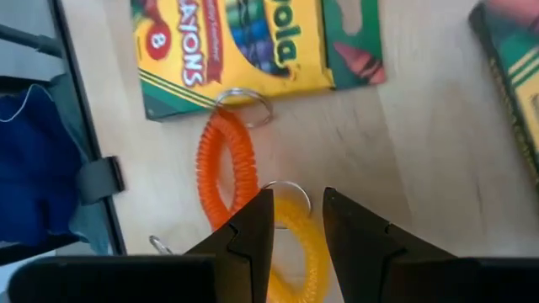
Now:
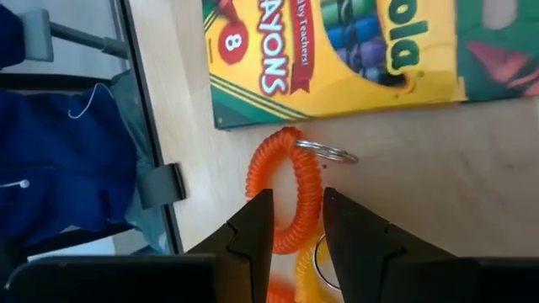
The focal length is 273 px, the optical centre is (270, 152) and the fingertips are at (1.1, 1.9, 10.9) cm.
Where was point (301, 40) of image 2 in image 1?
[212, 39]
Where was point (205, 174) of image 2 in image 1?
[141, 166]
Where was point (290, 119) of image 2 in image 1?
[209, 108]
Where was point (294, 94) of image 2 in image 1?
[209, 85]
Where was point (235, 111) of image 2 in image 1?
[163, 103]
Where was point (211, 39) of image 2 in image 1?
[140, 37]
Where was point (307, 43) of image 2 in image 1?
[217, 42]
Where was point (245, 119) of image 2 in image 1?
[172, 110]
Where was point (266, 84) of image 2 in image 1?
[187, 77]
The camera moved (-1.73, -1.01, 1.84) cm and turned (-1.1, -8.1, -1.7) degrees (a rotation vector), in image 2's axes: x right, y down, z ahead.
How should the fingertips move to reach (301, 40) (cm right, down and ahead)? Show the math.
In image 1: (212, 39)
Lens distortion: small
With the camera's turn undone = (212, 39) rotated by (1.1, 8.1, 1.7) degrees = (254, 34)
Parallax in x = 254 - 301 = -47 px
Pixels from centre = 254 - 270 = -16 px
Depth = (focal length · move right - pixels from centre · move ahead) / parallax = (273 · (-1.73) - (-16) · 1.84) / (-47) = (-472.29 - (-29.44)) / (-47) = -442.85 / (-47) = 9.4 cm
Right of the camera = (x - centre x) · depth / focal length = (301 - 270) · 9.4 / 273 = 1.1 cm
Down from the camera = (y - centre y) · depth / focal length = (40 - 152) · 9.4 / 273 = -3.9 cm
Offset = (right, down, depth) - fingertips = (1.1, -3.9, 9.4) - (1.1, 1.9, 10.9) = (0.0, -5.8, -1.5) cm
Between the fingers? no
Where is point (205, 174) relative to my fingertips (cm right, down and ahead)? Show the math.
In image 1: (141, 166)
Lens distortion: small
With the camera's turn undone = (141, 166) rotated by (1.1, 8.1, 1.7) degrees = (185, 157)
Parallax in x = 185 - 205 = -20 px
Pixels from centre = 185 - 270 = -85 px
Depth = (focal length · move right - pixels from centre · move ahead) / parallax = (273 · (-1.73) - (-85) · 1.84) / (-20) = (-472.29 - (-156.4)) / (-20) = -315.89 / (-20) = 15.8 cm
Right of the camera = (x - centre x) · depth / focal length = (205 - 270) · 15.8 / 273 = -3.8 cm
Down from the camera = (y - centre y) · depth / focal length = (174 - 152) · 15.8 / 273 = 1.3 cm
Offset = (right, down, depth) - fingertips = (-3.8, 1.3, 15.8) - (1.1, 1.9, 10.9) = (-4.9, -0.6, 4.9) cm
Between the fingers? no
